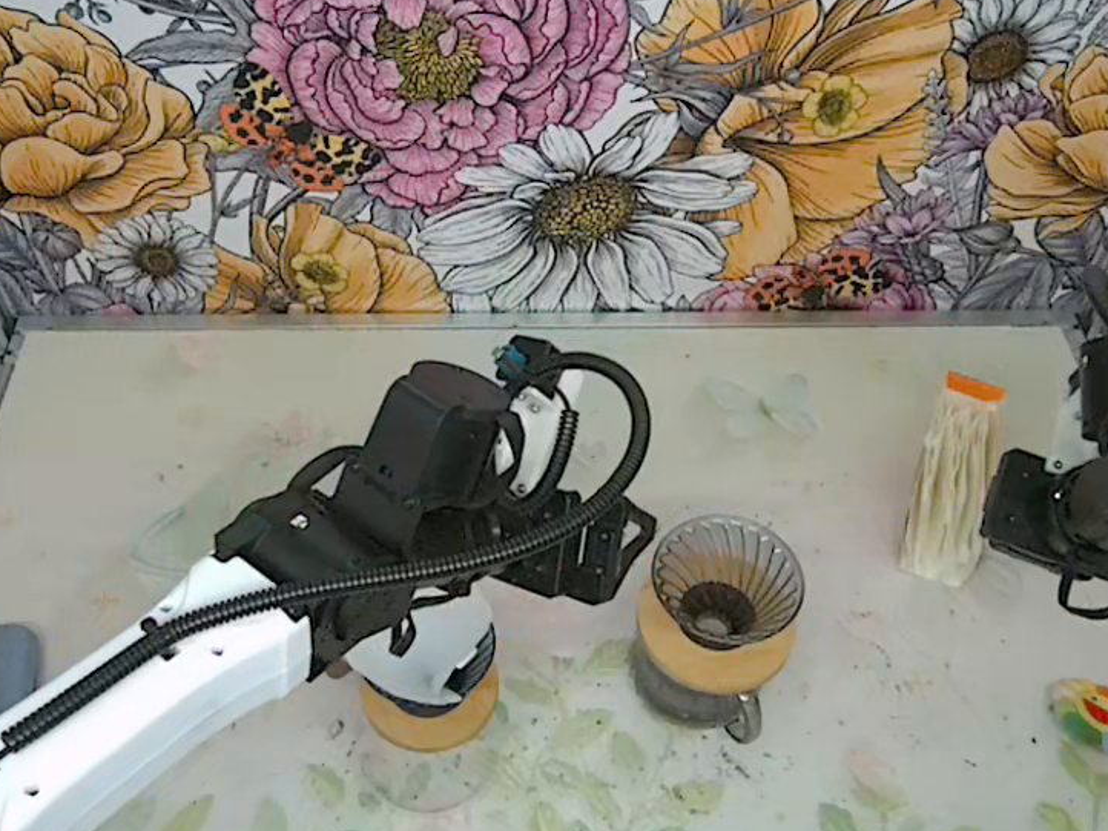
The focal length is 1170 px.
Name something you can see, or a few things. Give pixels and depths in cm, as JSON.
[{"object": "grey glass dripper cone", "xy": [737, 584], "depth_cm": 89.7}]
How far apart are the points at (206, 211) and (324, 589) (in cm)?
72.8
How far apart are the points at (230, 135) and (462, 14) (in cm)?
25.4
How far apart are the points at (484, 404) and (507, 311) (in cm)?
68.8
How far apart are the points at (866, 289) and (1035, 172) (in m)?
0.203
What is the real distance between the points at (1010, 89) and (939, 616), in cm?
48.7
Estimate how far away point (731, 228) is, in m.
1.196
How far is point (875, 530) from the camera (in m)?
1.150
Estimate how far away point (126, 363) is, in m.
1.207
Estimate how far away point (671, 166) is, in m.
1.123
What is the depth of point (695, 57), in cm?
104.5
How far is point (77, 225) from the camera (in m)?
1.185
